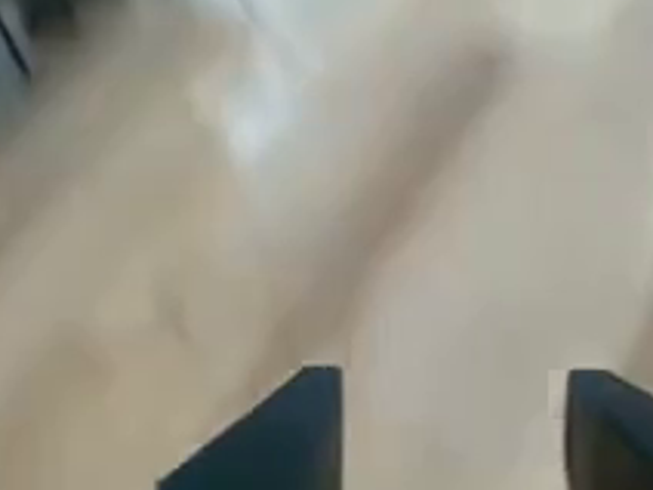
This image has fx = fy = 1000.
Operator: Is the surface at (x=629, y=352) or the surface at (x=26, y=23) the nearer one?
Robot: surface at (x=629, y=352)
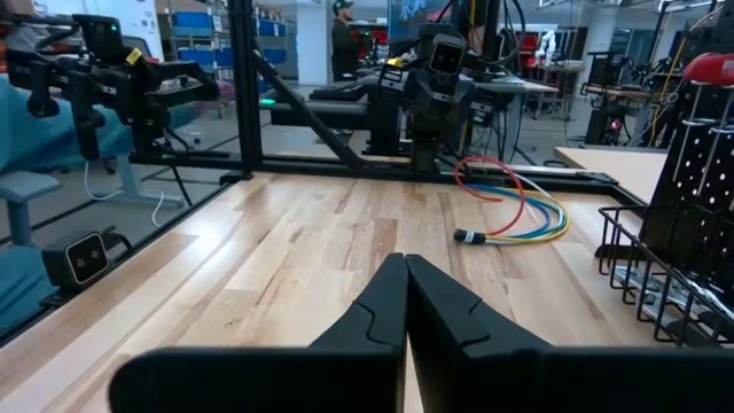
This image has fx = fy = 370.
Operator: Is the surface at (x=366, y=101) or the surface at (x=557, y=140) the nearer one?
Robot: surface at (x=366, y=101)
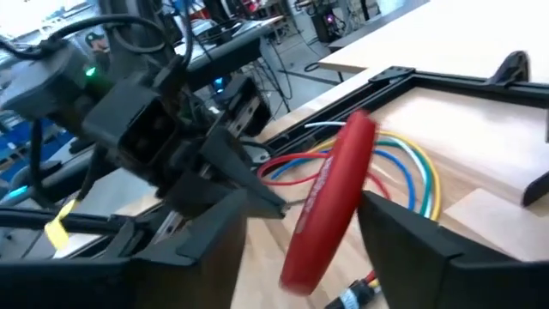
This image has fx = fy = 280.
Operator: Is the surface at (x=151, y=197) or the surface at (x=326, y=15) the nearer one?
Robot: surface at (x=151, y=197)
